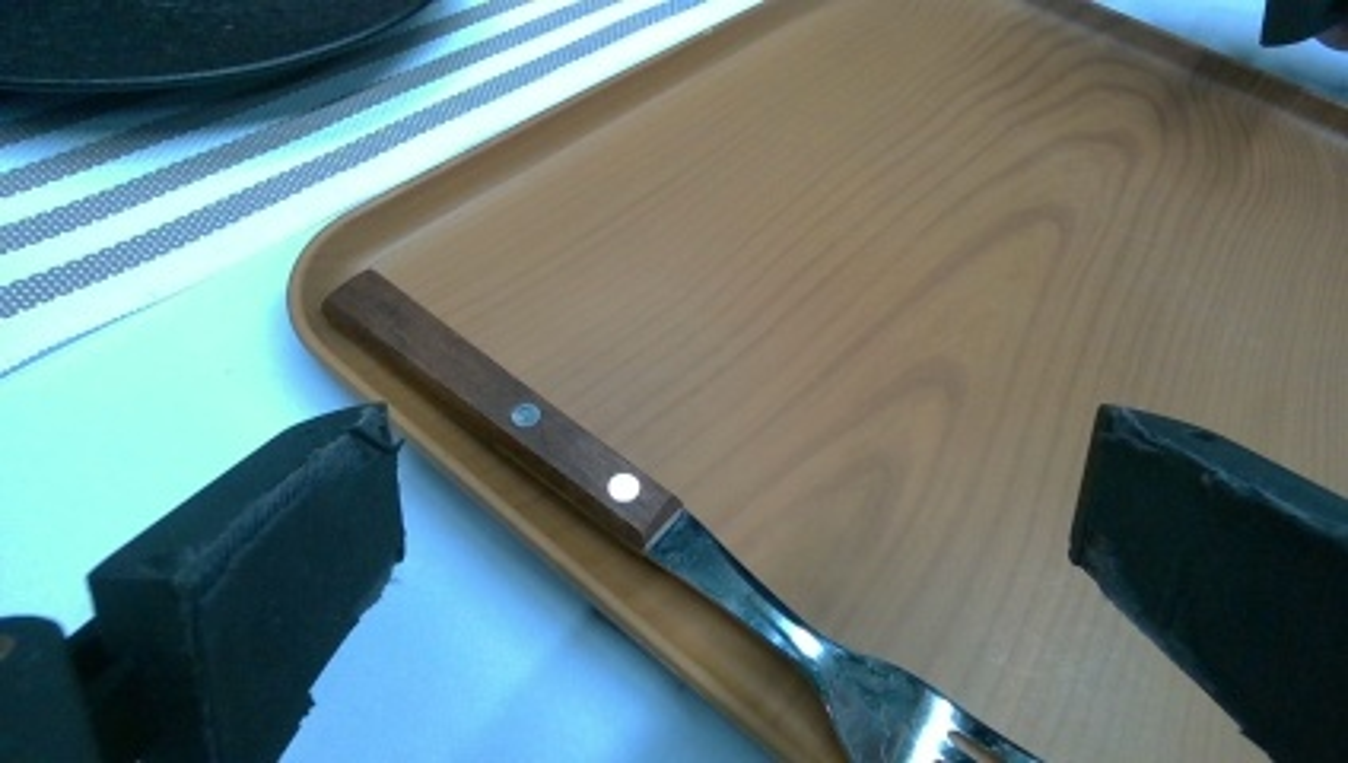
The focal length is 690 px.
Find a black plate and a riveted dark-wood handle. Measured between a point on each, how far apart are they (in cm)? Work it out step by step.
Black plate: at (77, 42), depth: about 21.7 cm
Riveted dark-wood handle: at (497, 408), depth: about 15.4 cm
Gap across the image: about 18.8 cm
Depth gap = 21.7 - 15.4 = 6.3 cm
Total distance = sqrt(gap across the image^2 + depth gap^2) = sqrt(18.8^2 + 6.3^2) = 19.8 cm
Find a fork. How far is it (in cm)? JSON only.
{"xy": [901, 723], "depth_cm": 12.9}
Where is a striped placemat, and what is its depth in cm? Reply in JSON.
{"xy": [157, 182], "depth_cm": 19.6}
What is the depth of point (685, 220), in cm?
21.4
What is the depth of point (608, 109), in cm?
23.9
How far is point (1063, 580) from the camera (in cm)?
15.6
